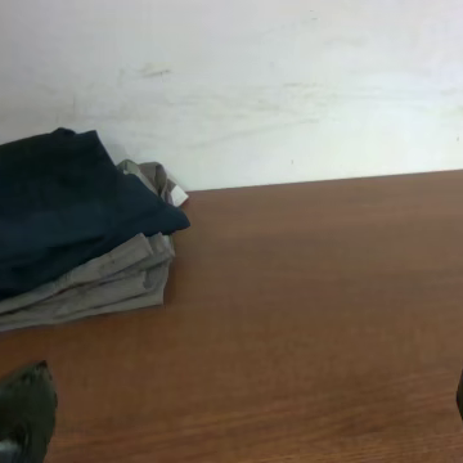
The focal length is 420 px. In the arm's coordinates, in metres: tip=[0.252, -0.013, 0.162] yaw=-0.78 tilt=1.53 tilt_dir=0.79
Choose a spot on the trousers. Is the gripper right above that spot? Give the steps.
Trousers: pixel (79, 290)
Spot straight below the gripper: below the picture
Error right in the picture ≈ -0.171 m
Error up in the picture ≈ 0.245 m
Picture right, in the arm's axes = (cos(yaw), sin(yaw)) = (cos(-0.78), sin(-0.78)) = (0.711, -0.703)
Picture up, in the arm's axes = (-sin(yaw), cos(yaw)) = (0.703, 0.711)
Move = error right × picture right + error up × picture up = -0.171 × (0.711, -0.703) + 0.245 × (0.703, 0.711) = (0.051, 0.294) m
New position = tip + move = (0.252, -0.013) + (0.051, 0.294) = (0.303, 0.281) m
Distance to move = √(0.051² + 0.294²) = 0.298 m
Lined up (within 0.02 m)? 0.298 ≥ 0.02, so no
